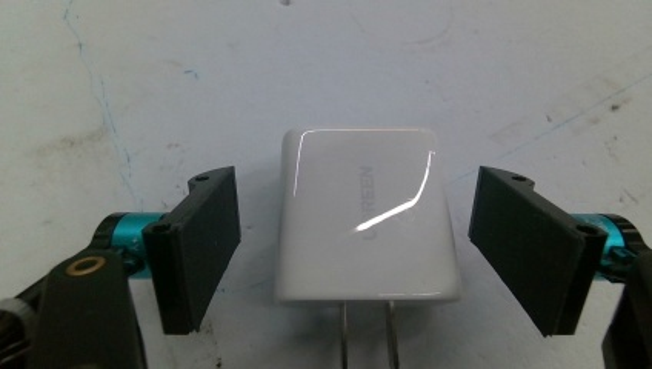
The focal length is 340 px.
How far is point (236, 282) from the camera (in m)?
0.107
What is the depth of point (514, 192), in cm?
7.7
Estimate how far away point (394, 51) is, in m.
0.149
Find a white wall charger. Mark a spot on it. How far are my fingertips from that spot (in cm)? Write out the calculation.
Where the fingertips would meet: at (354, 206), depth: about 11.4 cm
White wall charger: at (368, 216), depth: about 8.7 cm
Ahead = object depth - fingertip depth = 8.7 - 11.4 = -2.7 cm
Right of the fingertips: about 0.1 cm
Down from the fingertips: about 0.1 cm
Distance = sqrt(ahead^2 + right^2 + down^2) = sqrt((-2.7)^2 + 0.1^2 + 0.1^2) = 2.7 cm
